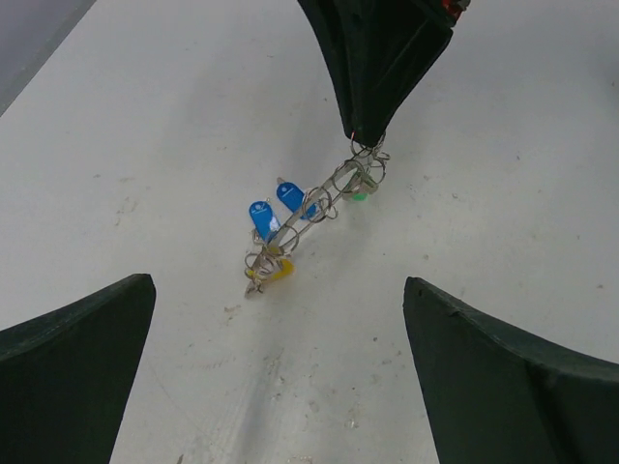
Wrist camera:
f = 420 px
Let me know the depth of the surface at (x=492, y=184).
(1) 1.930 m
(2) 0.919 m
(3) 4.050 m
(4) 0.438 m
(4)
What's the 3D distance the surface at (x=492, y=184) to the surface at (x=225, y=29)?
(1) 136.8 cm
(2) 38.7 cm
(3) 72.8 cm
(2)
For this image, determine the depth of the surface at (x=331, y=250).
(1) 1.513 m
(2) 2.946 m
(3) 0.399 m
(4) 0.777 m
(3)
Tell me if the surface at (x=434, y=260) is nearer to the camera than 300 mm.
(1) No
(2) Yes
(1)
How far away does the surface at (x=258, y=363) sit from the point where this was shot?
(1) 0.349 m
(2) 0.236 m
(1)
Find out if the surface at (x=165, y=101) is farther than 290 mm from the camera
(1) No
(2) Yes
(2)
